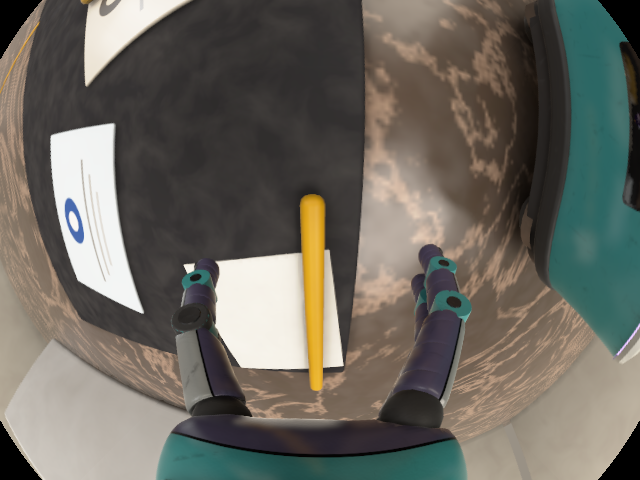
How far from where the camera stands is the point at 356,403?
1.402 feet

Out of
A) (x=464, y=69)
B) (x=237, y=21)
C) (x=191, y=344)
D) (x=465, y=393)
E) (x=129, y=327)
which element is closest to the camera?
(x=191, y=344)

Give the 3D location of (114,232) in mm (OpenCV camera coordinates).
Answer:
(-283, -10, 212)

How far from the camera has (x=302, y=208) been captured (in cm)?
18.9

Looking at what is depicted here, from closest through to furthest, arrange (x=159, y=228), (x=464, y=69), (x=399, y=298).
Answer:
(x=464, y=69) → (x=159, y=228) → (x=399, y=298)

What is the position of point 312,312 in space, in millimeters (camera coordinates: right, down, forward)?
(-8, 81, 238)

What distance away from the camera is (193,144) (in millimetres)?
178

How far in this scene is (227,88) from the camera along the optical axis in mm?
157

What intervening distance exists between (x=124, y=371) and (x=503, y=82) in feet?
3.86

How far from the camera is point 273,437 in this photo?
29 millimetres

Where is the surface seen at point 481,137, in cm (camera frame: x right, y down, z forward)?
(17.9, -11.4, 18.1)

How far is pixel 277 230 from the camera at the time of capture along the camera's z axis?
219 mm

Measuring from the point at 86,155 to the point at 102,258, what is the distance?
16.3 centimetres

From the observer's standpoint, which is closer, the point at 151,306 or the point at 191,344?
the point at 191,344

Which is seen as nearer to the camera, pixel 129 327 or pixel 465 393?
pixel 129 327

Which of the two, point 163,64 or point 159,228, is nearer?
point 163,64

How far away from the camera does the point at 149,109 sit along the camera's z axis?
0.514 feet

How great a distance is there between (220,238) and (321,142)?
144mm

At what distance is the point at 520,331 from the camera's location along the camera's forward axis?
34.0 centimetres

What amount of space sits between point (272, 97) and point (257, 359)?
360mm

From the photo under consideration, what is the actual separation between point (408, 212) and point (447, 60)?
0.18m

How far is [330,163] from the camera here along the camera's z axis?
19.0 cm

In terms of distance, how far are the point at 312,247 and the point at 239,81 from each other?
17.0 centimetres
